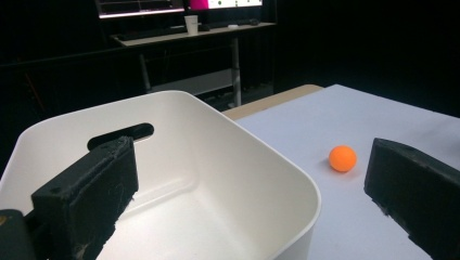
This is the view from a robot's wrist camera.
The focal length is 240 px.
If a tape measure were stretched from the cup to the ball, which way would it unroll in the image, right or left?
Right
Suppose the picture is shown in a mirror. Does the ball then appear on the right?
No
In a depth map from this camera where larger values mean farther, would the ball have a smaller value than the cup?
Yes
